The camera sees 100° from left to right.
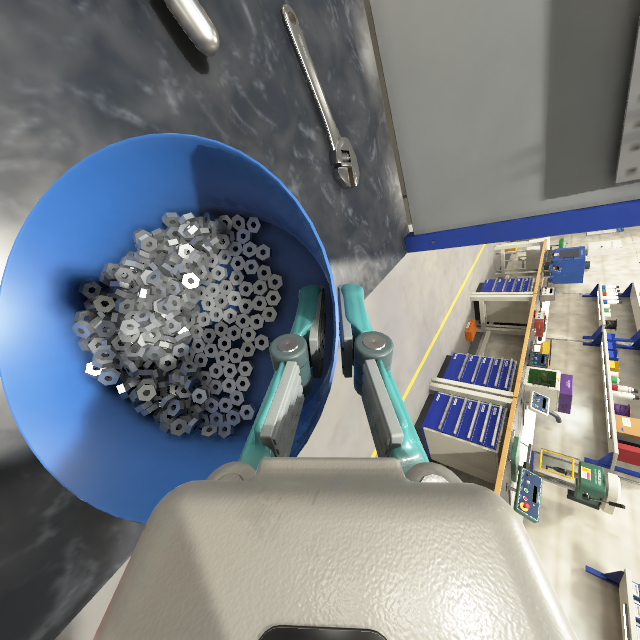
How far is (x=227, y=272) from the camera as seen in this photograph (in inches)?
7.37

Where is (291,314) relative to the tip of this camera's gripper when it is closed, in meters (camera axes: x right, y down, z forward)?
(-0.025, -0.003, 0.042)

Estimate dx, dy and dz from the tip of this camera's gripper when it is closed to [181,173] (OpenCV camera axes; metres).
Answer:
(-0.079, -0.077, 0.003)

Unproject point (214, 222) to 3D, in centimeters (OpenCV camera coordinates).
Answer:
(-7.0, -6.4, 17.4)

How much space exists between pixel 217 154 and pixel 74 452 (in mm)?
162

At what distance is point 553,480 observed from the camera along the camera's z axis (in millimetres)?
2399

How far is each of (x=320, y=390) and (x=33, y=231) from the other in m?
0.166

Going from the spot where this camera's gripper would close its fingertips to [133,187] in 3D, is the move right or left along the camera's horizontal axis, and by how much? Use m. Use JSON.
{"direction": "left", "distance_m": 0.107}

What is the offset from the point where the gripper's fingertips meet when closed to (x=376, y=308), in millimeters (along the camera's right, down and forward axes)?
(450, -92, 1997)

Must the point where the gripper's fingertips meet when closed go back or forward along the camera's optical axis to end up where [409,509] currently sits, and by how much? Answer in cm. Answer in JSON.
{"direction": "back", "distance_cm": 9.0}

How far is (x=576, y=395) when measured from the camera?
320.6 cm

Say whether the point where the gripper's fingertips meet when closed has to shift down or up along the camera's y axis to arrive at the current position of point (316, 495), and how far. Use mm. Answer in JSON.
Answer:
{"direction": "down", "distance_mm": 34}

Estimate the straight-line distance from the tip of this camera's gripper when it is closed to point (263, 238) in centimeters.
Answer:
8.6

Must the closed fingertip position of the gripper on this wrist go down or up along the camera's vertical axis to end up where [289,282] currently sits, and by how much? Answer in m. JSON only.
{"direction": "up", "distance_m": 0.025}

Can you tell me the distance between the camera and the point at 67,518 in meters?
0.193

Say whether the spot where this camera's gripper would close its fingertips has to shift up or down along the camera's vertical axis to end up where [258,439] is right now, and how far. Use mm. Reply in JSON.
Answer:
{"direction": "down", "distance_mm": 35}

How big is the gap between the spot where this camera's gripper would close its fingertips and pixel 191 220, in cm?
12.0

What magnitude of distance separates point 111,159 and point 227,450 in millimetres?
167

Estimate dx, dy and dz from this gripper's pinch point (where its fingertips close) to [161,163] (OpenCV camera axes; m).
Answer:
(-0.085, -0.077, -0.005)

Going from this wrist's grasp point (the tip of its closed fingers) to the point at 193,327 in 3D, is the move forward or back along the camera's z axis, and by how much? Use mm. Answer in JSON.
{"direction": "forward", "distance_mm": 50}
